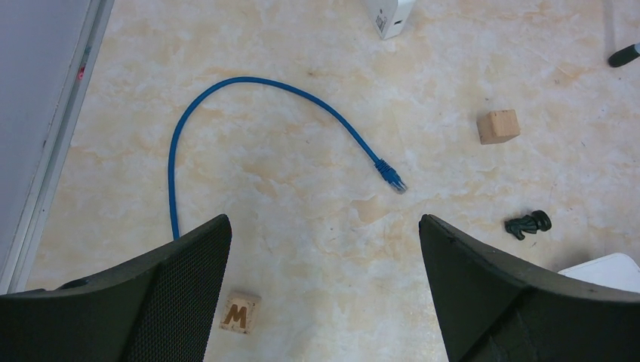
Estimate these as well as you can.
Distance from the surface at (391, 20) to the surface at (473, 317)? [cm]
34.8 centimetres.

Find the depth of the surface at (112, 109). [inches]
13.9 inches.

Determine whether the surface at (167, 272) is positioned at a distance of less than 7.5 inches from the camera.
Yep.

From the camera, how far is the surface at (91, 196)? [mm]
332 millimetres.

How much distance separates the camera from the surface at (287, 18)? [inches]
15.5 inches.

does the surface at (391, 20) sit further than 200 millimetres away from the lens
Yep.

